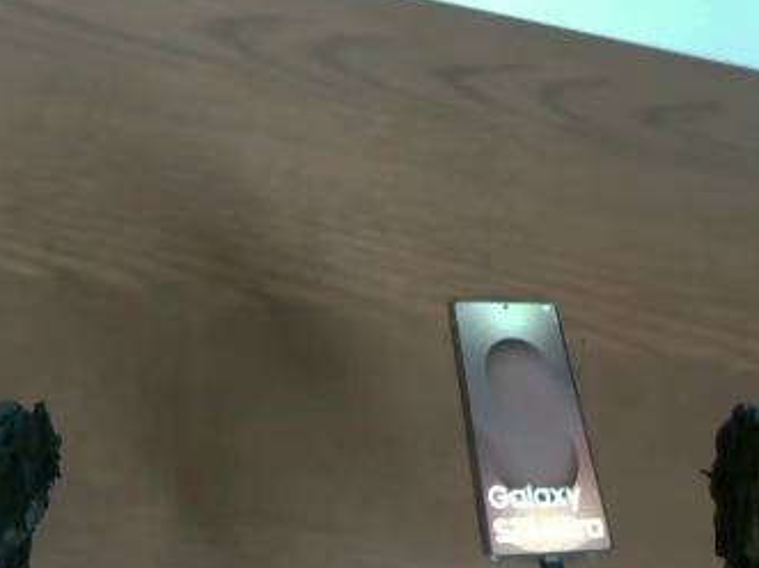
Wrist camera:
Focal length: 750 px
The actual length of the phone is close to 162 mm.
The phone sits 444 mm from the camera.
